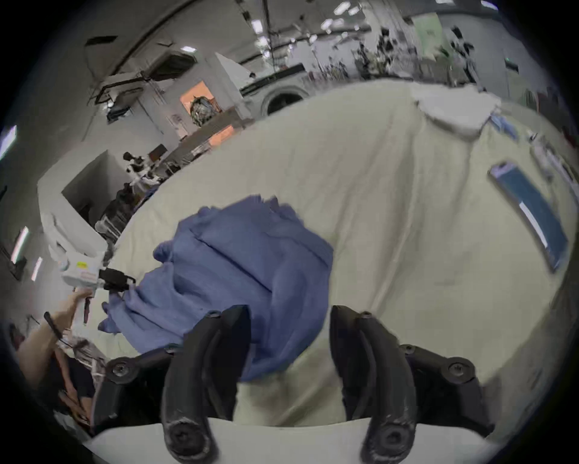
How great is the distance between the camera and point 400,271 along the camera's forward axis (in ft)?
0.37

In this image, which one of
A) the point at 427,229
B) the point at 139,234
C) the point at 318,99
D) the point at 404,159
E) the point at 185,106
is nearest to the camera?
the point at 427,229

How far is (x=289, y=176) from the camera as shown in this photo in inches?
10.48

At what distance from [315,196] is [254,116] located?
145.3 centimetres

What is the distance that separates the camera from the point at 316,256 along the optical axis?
5.95 inches

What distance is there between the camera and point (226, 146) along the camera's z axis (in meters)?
0.69

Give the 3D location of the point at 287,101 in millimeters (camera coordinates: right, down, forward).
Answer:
(-17, -1122, 1193)

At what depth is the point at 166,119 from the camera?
3971mm

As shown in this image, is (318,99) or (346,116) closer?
(346,116)

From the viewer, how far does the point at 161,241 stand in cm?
34.6

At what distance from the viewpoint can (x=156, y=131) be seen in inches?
162.00

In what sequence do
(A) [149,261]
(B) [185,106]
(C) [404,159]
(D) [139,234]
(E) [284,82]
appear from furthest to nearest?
(B) [185,106], (E) [284,82], (D) [139,234], (A) [149,261], (C) [404,159]

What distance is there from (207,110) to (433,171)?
5.269 ft

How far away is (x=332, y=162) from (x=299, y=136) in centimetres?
17.5

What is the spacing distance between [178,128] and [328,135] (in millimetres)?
6730

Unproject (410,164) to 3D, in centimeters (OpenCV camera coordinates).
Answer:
(15.3, -8.6, 17.2)

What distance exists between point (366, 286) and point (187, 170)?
3.278ft

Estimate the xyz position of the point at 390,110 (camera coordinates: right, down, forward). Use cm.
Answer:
(23.8, -28.6, 29.1)

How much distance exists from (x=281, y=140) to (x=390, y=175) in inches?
12.07

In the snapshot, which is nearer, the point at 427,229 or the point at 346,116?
the point at 427,229

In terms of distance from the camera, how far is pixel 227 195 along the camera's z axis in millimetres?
322

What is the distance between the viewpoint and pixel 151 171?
293.5 cm

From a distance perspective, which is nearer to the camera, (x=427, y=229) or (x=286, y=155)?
(x=427, y=229)
